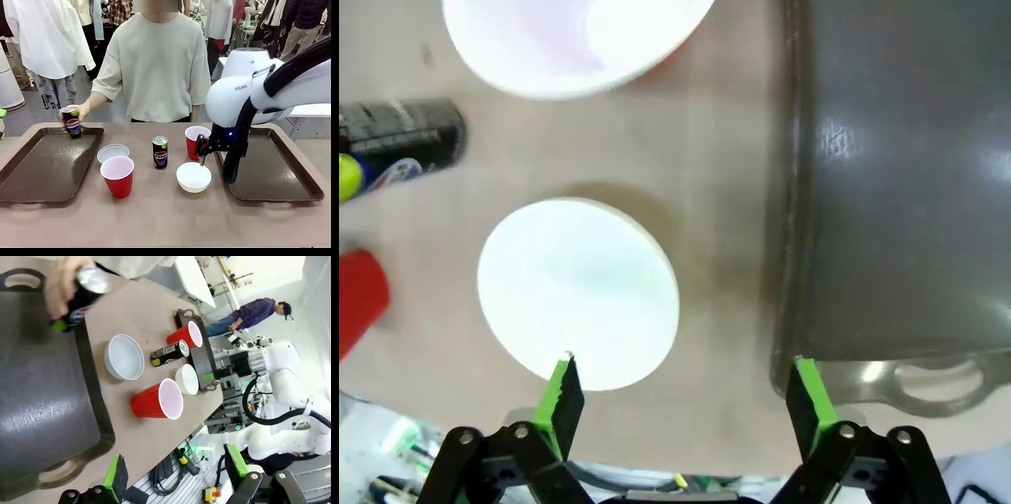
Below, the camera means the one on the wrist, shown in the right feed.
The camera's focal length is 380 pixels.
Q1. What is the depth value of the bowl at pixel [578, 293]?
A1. Around 18.9 centimetres

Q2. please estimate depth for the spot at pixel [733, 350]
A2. Around 25.0 centimetres

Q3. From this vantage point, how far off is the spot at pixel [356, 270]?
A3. Around 23.1 centimetres

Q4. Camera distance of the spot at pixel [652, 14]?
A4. Around 18.1 centimetres

